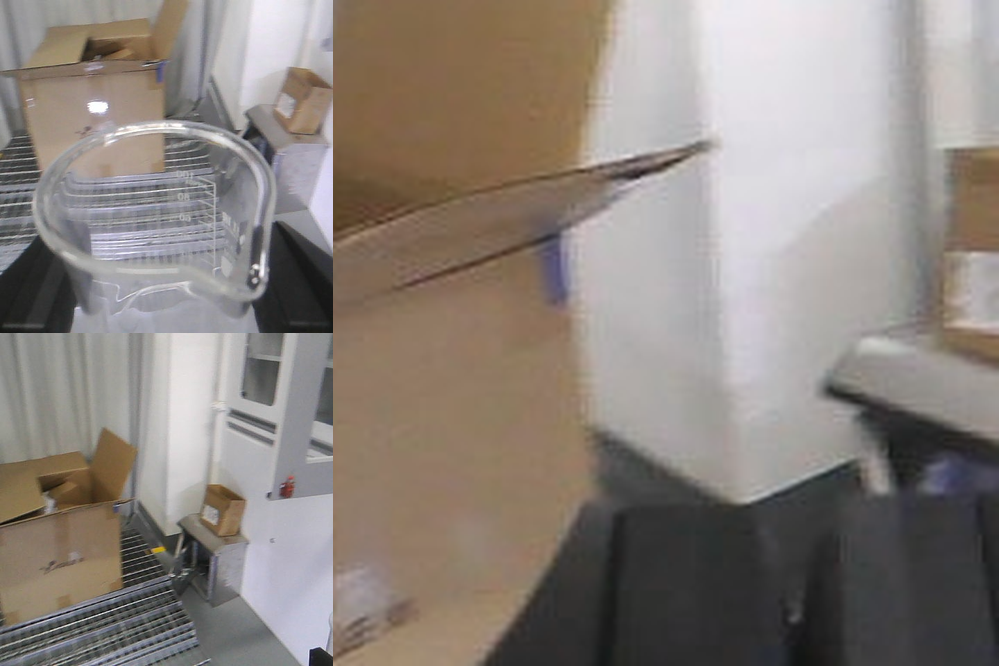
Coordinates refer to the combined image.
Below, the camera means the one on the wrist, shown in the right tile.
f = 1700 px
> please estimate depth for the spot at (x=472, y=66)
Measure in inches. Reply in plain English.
The camera sees the spot at (x=472, y=66) at a depth of 52.2 in.
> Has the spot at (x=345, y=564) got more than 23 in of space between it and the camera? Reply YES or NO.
YES
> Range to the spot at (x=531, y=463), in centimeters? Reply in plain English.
The z-distance from the camera to the spot at (x=531, y=463) is 123.6 cm.
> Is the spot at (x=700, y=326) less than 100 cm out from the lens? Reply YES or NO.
NO
